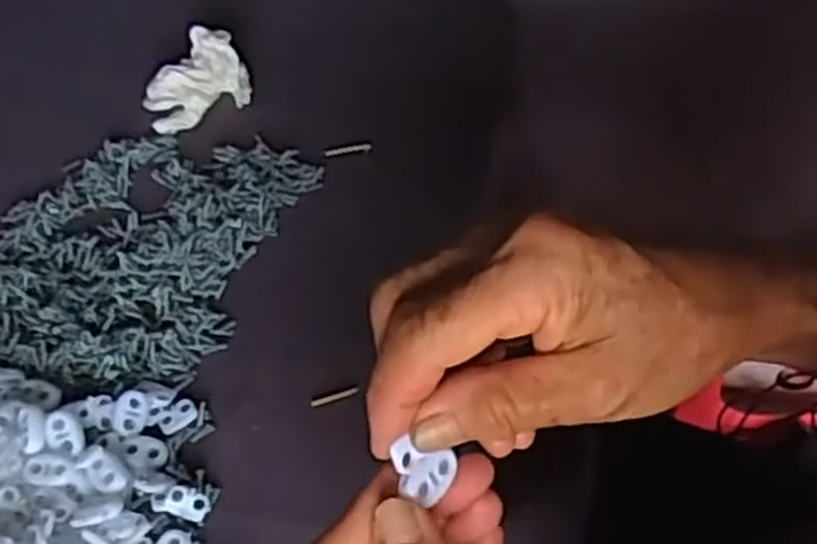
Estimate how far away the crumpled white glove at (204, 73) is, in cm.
52.4
